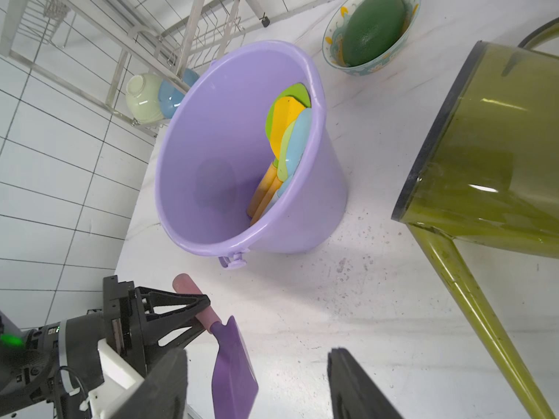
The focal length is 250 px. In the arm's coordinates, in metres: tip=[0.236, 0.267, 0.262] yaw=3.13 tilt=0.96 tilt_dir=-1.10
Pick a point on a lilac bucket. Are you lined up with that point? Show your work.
Lilac bucket: at (220, 244)
Going straight down, the gripper lands at: (375, 332)
Gap right in the picture ≈ -0.084 m
Gap up in the picture ≈ 0.069 m
Picture right, in the arm's axes = (cos(yaw), sin(yaw)) = (cos(3.13), sin(3.13)) = (-1.000, 0.012)
Picture up, in the arm's axes = (-sin(yaw), cos(yaw)) = (-0.012, -1.000)
Move = gap right × picture right + gap up × picture up = -0.084 × (-1.000, 0.012) + 0.069 × (-0.012, -1.000) = (0.083, -0.070) m
Goal = tip + move = (0.236, 0.267) + (0.083, -0.070) = (0.319, 0.197) m
Distance to move = √(0.083² + (-0.070)²) = 0.109 m
Lined up (within 0.02 m)? 0.109 ≥ 0.02, so no
